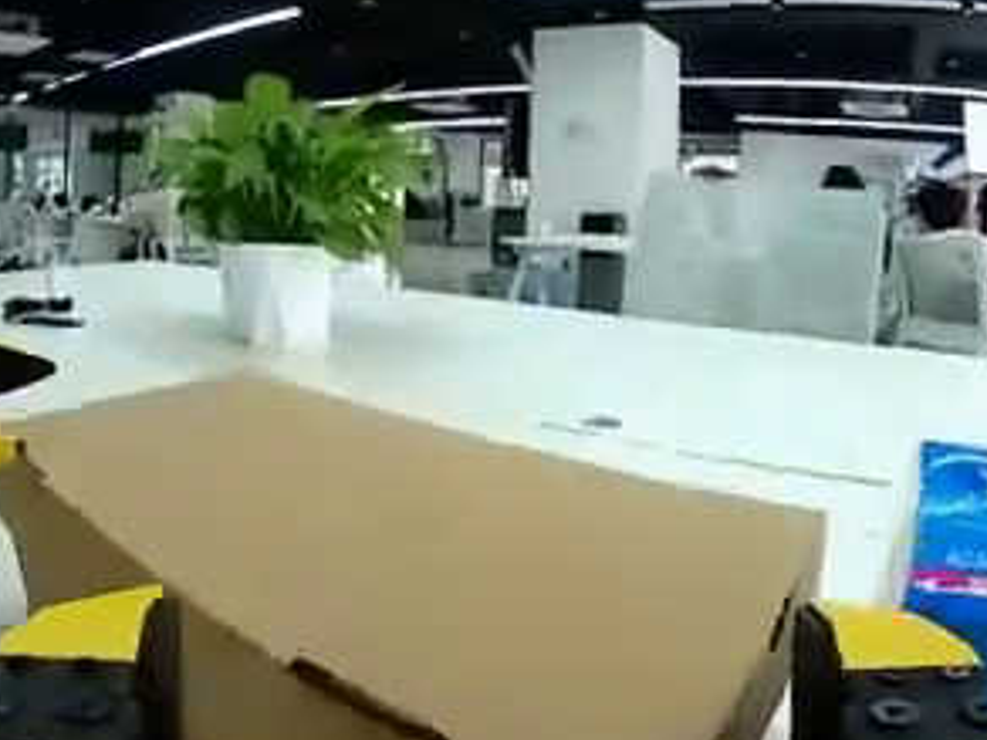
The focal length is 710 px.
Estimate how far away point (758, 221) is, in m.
1.16
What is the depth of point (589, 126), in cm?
567.3
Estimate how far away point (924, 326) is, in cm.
219.8
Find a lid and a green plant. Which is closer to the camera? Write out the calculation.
Lid: at (559, 620), depth ≈ 14.4 cm
Green plant: at (275, 170), depth ≈ 80.6 cm
Depths: 14.4 < 80.6
Closer: lid
